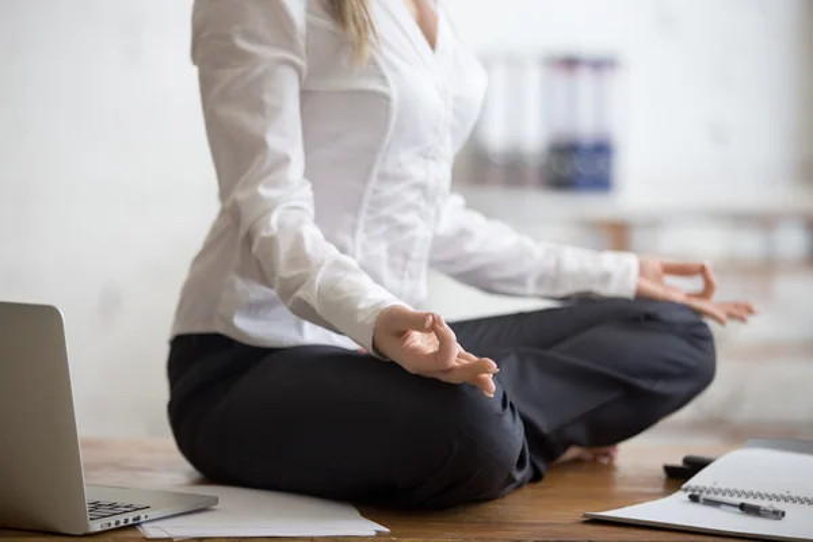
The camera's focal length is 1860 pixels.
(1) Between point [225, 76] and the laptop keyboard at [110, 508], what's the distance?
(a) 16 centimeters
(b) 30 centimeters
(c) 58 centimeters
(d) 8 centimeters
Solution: c
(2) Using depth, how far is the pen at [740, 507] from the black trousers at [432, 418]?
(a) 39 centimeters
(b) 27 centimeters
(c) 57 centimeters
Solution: a
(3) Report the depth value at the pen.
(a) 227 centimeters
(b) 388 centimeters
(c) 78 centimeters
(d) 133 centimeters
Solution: a
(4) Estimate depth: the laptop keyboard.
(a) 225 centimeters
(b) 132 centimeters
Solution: a
